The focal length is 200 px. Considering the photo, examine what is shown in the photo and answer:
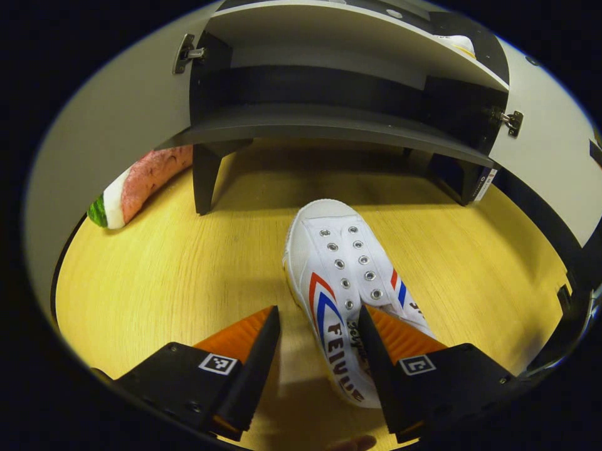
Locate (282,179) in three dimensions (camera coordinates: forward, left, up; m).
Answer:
(0.316, 0.031, 0.084)

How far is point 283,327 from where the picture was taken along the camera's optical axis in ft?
0.51

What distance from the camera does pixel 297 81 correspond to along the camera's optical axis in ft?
1.02

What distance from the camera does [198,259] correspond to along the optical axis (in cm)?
20.3

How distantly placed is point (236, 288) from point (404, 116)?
528 millimetres

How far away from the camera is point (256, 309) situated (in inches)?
6.60

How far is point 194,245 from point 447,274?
12.33 inches

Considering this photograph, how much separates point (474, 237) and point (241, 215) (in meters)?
0.37

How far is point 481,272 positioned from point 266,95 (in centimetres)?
53.0

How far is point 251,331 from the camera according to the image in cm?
10.7

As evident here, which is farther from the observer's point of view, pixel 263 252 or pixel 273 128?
pixel 263 252

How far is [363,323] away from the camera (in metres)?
0.12

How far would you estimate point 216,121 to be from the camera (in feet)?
0.58

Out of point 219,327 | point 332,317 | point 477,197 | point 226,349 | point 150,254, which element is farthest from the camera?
point 477,197

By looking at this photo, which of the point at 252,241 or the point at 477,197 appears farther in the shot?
the point at 477,197

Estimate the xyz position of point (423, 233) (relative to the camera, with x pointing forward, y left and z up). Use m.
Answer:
(0.242, -0.171, -0.013)

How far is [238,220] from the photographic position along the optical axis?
246 mm
